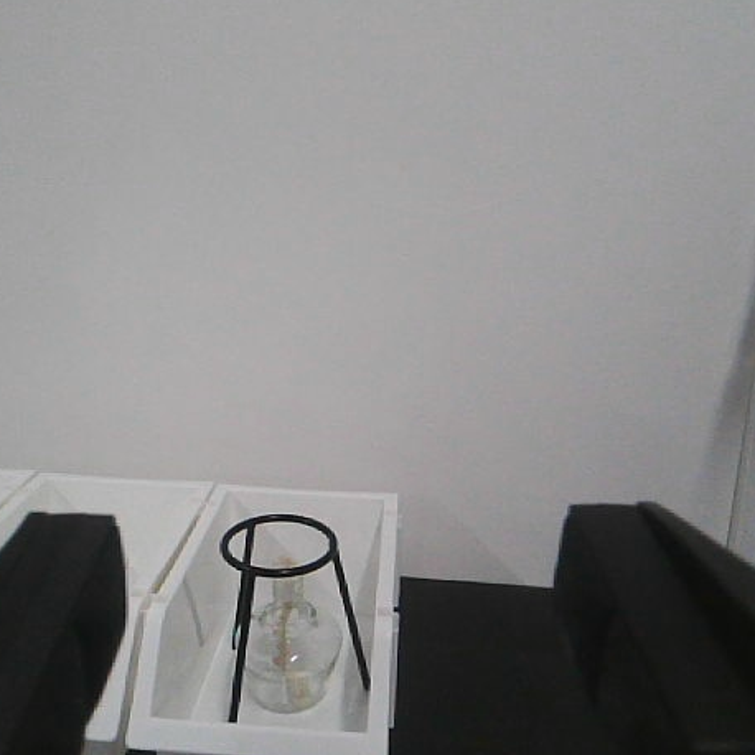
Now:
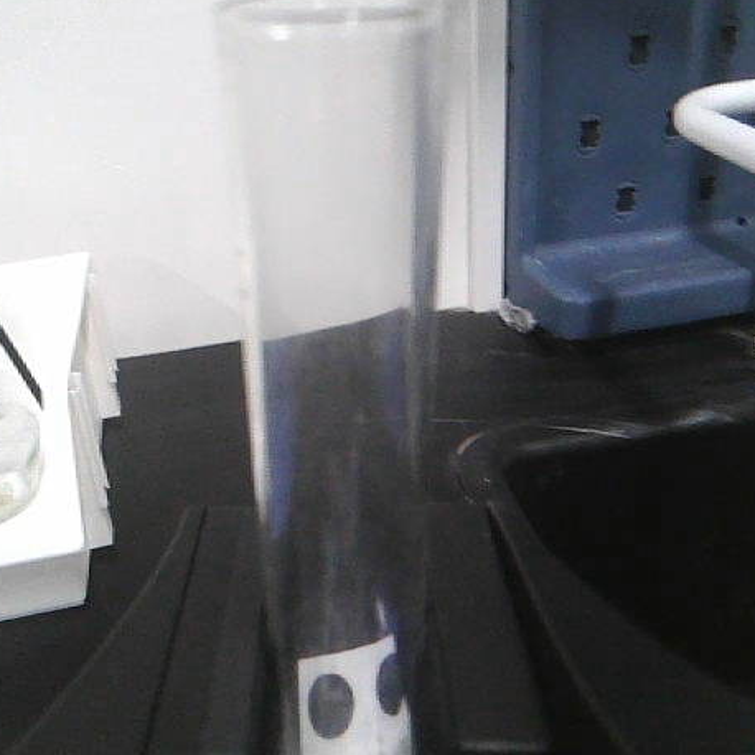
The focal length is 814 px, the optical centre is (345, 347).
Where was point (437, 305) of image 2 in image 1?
hidden
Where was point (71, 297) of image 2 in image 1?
[387, 537]
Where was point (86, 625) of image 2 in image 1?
out of view
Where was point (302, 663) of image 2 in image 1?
out of view
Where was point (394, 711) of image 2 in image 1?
out of view
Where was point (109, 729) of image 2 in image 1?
on the gripper
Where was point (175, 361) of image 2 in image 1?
[439, 592]
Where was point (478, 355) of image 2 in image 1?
hidden
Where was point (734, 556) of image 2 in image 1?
out of view
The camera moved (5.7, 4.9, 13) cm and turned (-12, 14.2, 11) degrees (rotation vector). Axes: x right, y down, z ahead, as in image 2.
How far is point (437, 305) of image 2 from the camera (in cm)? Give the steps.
Match in image 1: hidden, so can't triangulate
Depth by eye ≈ 68.6 cm
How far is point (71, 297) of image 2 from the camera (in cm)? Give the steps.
Match in image 1: (387, 537)
Lens distortion: small
With the camera's turn undone = (387, 537) rotated by (12, -14.2, -11) degrees = (204, 373)
Shift in x = 204 - 71 = 133 px
Pixels from centre = 204 - 345 = -141 px
Depth = (focal length × move right - pixels from centre × move ahead) / shift = (814 × 5.7 - (-141) × 13) / 133 = (4639.8 - (-1833)) / 133 = 6472.8 / 133 = 48.7 cm
